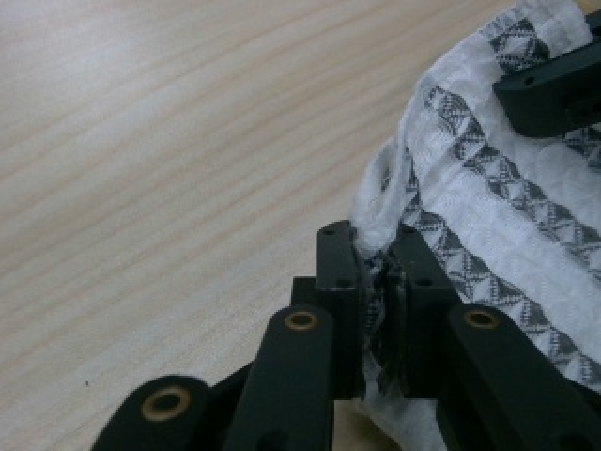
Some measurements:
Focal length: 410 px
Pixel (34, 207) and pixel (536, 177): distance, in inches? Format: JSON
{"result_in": 6.1}
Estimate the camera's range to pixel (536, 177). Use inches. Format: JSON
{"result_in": 4.7}
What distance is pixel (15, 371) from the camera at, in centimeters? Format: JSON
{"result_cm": 11.1}
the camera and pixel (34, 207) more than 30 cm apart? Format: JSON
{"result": false}
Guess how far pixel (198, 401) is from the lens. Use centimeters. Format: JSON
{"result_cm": 5.7}
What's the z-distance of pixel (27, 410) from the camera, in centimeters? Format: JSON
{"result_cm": 10.7}
